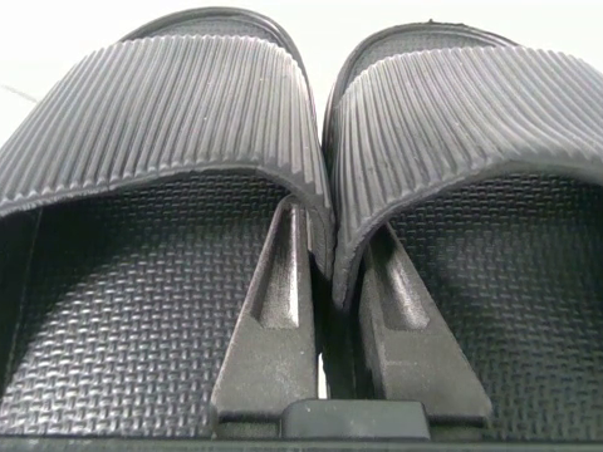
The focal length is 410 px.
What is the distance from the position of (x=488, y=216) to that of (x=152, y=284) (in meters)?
0.093

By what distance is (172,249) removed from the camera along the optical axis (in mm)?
110

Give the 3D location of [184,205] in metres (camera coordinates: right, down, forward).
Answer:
(-0.033, -0.006, 0.117)

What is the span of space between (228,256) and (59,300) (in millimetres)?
42

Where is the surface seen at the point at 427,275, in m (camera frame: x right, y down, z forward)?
(0.033, 0.013, 0.110)

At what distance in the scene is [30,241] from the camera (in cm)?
10.2

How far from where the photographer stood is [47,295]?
0.331 ft

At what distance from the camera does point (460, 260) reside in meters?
0.112

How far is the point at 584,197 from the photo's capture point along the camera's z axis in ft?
0.386

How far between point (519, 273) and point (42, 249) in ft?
0.409

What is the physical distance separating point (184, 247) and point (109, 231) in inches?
0.82

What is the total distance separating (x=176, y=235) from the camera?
11.3 centimetres

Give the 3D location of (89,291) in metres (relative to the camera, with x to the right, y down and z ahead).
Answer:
(-0.053, 0.016, 0.102)

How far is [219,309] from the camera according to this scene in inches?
4.03

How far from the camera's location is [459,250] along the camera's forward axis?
0.370 feet

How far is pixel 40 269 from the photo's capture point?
0.104 meters

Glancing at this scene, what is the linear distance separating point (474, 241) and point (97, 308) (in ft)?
0.326
